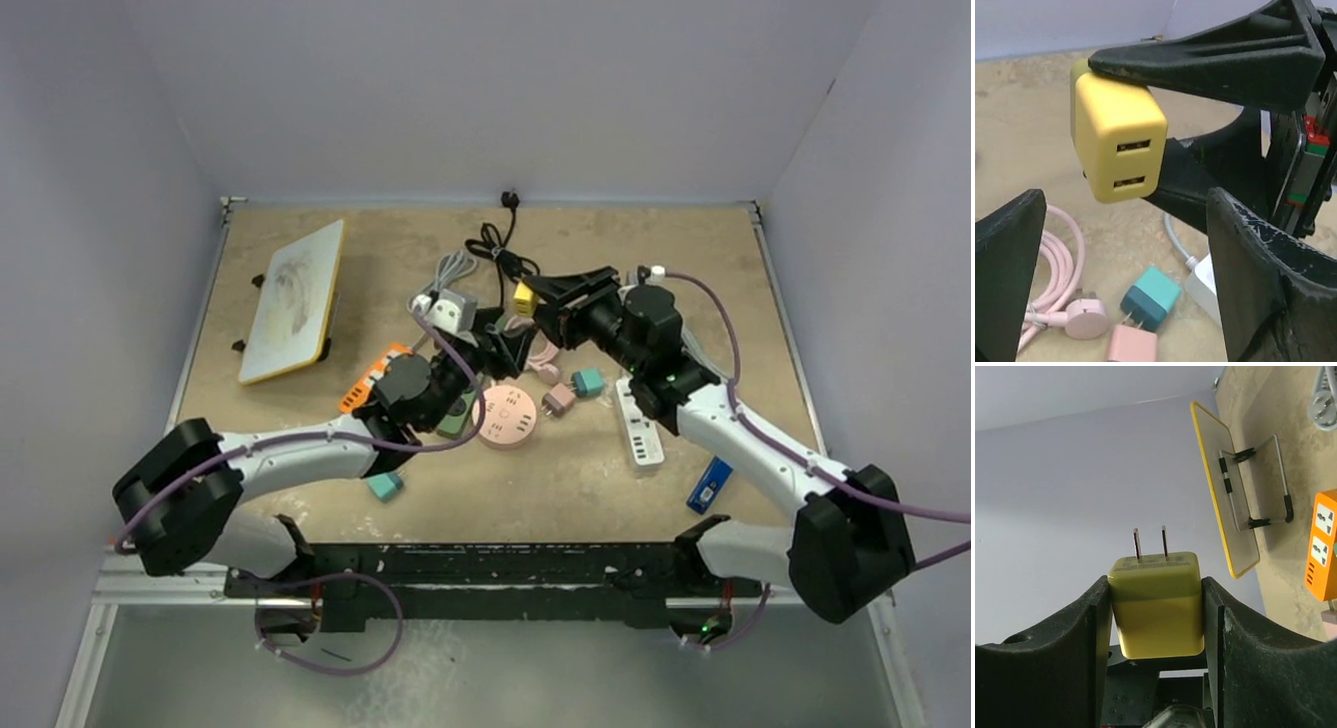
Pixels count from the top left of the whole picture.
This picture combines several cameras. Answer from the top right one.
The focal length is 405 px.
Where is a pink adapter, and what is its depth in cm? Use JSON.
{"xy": [1132, 357], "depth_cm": 32.5}
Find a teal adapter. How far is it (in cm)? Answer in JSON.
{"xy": [1149, 296], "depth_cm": 37.1}
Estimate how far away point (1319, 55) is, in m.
0.130
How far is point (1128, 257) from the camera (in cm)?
42.8
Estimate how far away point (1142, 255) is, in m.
0.435
